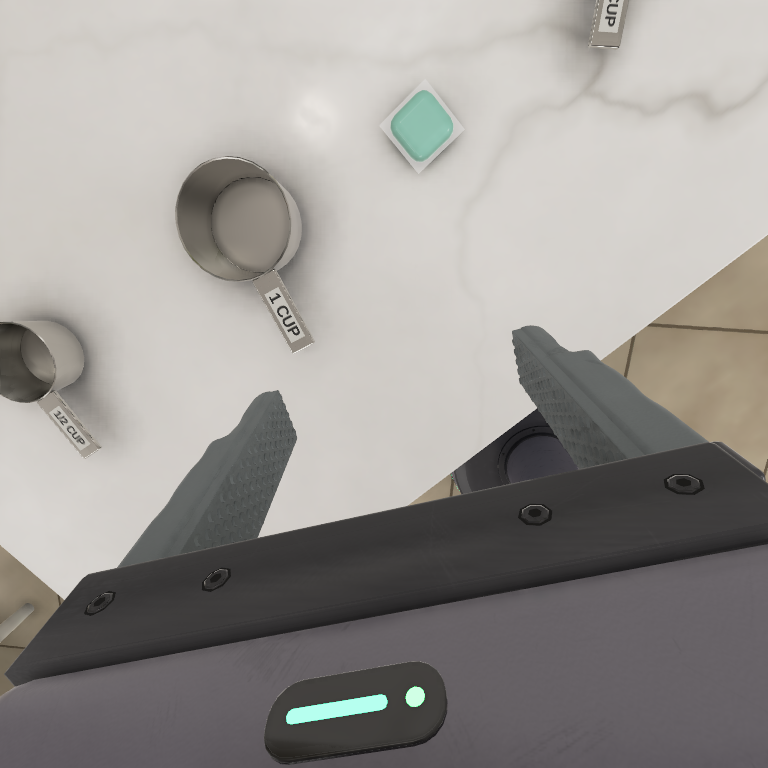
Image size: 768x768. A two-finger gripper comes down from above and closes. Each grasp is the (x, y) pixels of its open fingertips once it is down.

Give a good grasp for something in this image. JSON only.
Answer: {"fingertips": [[387, 163], [457, 96]]}

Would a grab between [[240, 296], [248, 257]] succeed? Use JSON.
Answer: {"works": true}

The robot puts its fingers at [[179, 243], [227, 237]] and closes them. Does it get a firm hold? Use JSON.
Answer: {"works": true}

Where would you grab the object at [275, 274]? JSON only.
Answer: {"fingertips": [[244, 291], [308, 195]]}

